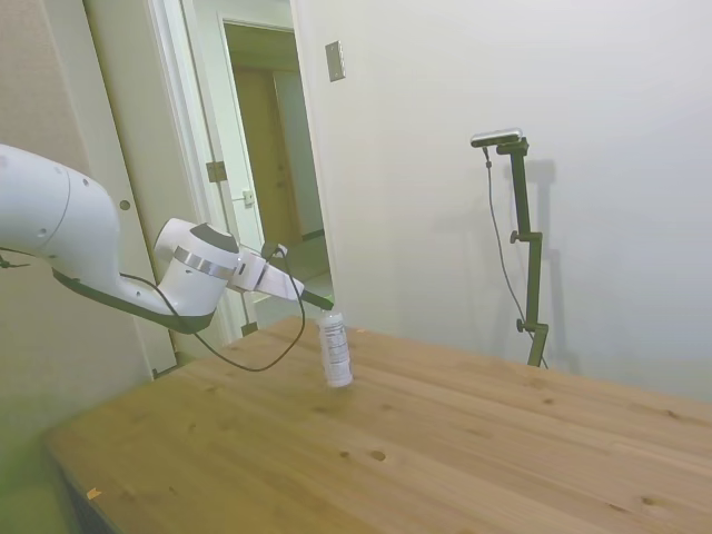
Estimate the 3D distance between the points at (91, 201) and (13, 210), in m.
0.080
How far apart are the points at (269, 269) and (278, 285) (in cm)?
3.2
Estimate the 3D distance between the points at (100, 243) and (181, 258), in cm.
16.2
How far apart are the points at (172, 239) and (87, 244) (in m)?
0.212
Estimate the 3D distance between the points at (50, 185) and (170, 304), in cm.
25.4
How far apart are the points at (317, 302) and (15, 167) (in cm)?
54.5
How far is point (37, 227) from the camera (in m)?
0.466
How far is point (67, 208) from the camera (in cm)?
48.8
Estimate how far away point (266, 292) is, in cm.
77.4
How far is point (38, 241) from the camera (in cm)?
47.8
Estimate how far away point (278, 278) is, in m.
0.778
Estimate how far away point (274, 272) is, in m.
0.777
